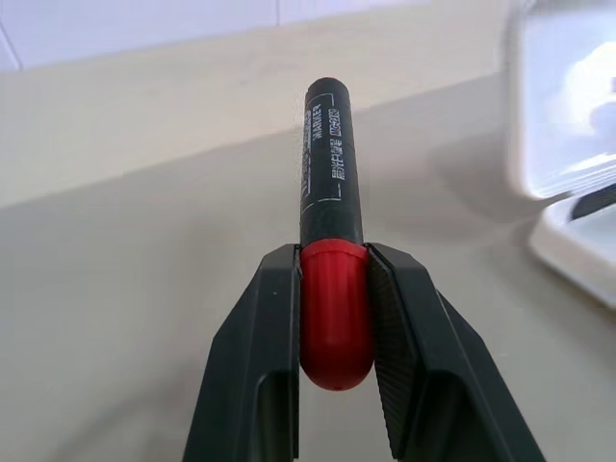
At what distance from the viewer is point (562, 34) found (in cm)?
17.7

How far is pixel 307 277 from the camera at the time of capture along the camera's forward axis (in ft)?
0.287

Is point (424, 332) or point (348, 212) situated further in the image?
point (348, 212)

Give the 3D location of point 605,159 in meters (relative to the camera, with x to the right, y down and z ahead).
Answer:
(0.164, -0.041, 0.204)

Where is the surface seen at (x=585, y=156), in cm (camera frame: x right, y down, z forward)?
(14.9, -4.1, 19.9)

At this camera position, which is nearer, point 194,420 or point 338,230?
point 194,420

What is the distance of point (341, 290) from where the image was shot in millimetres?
83

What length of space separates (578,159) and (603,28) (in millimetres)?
63

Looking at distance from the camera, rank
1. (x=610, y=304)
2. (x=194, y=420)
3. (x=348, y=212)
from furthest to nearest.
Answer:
(x=610, y=304), (x=348, y=212), (x=194, y=420)

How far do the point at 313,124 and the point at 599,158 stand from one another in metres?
0.172

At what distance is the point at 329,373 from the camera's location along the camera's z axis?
0.250ft

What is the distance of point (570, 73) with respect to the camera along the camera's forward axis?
0.606 ft

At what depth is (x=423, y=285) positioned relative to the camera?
7.2 cm

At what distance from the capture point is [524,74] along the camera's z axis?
0.580ft

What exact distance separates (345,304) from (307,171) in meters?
0.051

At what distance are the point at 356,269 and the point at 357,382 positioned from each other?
24 mm

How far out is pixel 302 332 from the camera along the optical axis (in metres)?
0.080

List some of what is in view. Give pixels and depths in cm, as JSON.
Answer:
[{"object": "red marker", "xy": [327, 192], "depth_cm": 10.7}]
